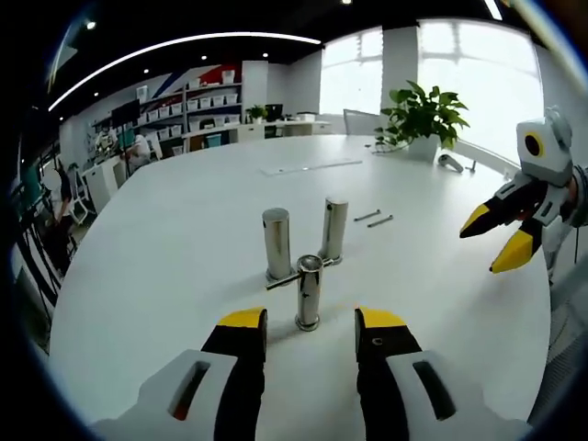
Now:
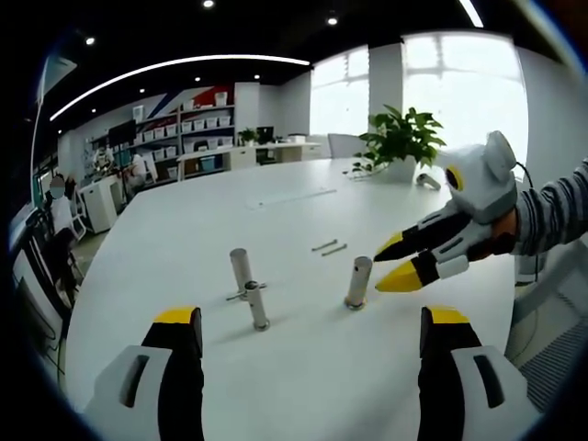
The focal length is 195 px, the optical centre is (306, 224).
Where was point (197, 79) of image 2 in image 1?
[204, 57]
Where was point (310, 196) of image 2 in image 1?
[335, 165]
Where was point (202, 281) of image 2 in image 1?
[215, 259]
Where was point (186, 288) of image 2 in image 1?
[193, 268]
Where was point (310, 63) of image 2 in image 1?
[321, 42]
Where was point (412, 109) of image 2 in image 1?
[435, 88]
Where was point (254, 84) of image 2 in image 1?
[263, 62]
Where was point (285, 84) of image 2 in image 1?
[294, 63]
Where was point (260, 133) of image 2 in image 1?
[269, 110]
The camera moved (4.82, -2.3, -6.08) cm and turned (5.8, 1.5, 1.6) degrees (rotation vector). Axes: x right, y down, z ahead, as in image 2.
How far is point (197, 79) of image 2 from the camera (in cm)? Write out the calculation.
In image 1: (204, 57)
Lens distortion: too large to triangulate
Depth by eye ~ 351.1 cm
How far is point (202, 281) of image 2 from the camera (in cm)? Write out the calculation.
In image 1: (215, 259)
Lens distortion: too large to triangulate
Depth by eye ~ 24.0 cm
